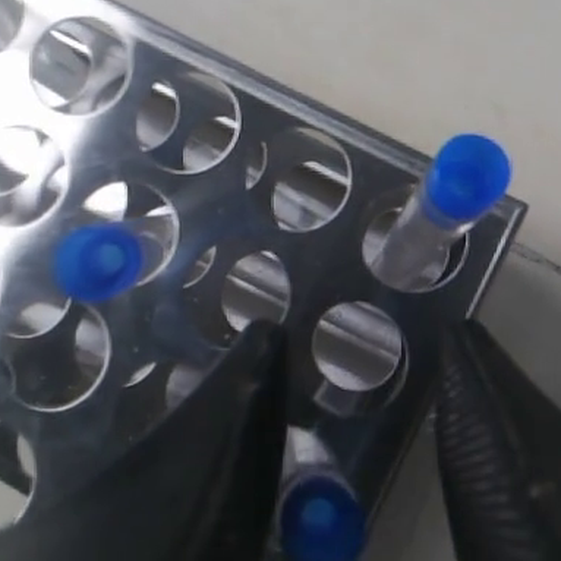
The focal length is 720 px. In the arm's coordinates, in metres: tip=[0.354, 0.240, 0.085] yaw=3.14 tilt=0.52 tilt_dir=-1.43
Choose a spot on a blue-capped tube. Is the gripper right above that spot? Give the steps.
Blue-capped tube: pixel (466, 179)
Spot straight below the gripper: (371, 361)
Offset right in the picture ≈ 0.015 m
Offset up in the picture ≈ 0.030 m
Picture right, in the arm's axes = (cos(yaw), sin(yaw)) = (cos(3.14), sin(3.14)) = (-1.000, 0.002)
Picture up, in the arm's axes = (-sin(yaw), cos(yaw)) = (-0.002, -1.000)
Move = offset right * picture right + offset up * picture up = 0.015 * (-1.000, 0.002) + 0.030 * (-0.002, -1.000) = (-0.015, -0.030) m
New position = tip + move = (0.354, 0.240) + (-0.015, -0.030) = (0.339, 0.210) m
Length of the move = sqrt((-0.015)^2 + (-0.030)^2) = 0.034 m
Lined up (within 0.02 m)? 0.034 >= 0.02, so no
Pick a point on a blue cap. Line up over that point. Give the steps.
Blue cap: pixel (98, 259)
Spot straight below the gripper: (371, 361)
Offset right in the picture ≈ -0.040 m
Offset up in the picture ≈ 0.018 m
Picture right, in the arm's axes = (cos(yaw), sin(yaw)) = (cos(3.14), sin(3.14)) = (-1.000, 0.002)
Picture up, in the arm's axes = (-sin(yaw), cos(yaw)) = (-0.002, -1.000)
Move = offset right * picture right + offset up * picture up = -0.040 * (-1.000, 0.002) + 0.018 * (-0.002, -1.000) = (0.040, -0.018) m
New position = tip + move = (0.354, 0.240) + (0.040, -0.018) = (0.394, 0.222) m
Length of the move = sqrt(0.040^2 + (-0.018)^2) = 0.044 m
Lined up before the move (within 0.02 m)? 0.044 >= 0.02, so no
